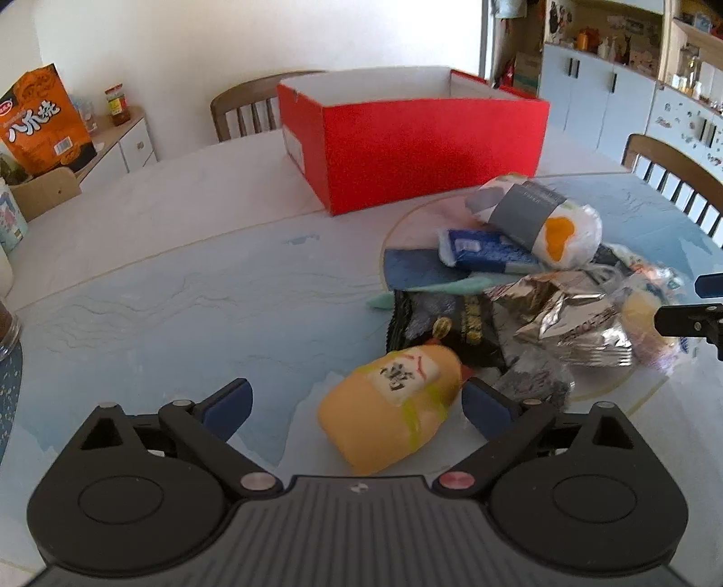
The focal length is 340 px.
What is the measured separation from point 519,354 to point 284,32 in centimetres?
119.6

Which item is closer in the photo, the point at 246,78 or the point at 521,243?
the point at 521,243

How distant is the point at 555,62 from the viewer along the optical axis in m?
1.434

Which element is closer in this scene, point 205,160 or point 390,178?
point 390,178

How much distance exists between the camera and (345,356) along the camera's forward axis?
20.2 centimetres

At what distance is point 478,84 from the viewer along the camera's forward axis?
35.4 cm

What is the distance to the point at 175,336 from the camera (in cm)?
21.4

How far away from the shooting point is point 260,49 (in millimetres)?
859

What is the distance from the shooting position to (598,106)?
137.3 centimetres

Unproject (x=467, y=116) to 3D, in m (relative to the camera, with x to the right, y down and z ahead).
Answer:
(0.108, -0.181, 0.284)

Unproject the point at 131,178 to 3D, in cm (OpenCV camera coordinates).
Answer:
(-35.2, -19.1, 41.7)

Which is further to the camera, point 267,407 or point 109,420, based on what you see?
point 267,407

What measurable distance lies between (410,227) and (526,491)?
0.262m

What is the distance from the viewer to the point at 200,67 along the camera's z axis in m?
0.804

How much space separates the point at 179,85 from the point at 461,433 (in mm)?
1176

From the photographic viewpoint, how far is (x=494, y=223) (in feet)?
0.862

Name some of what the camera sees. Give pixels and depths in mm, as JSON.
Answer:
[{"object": "squat bottle", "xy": [398, 407], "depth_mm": 123}, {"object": "black snack packet", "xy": [452, 325], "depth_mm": 173}, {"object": "crinkled silver foil wrapper", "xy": [570, 316], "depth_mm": 172}]

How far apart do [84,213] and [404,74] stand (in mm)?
512
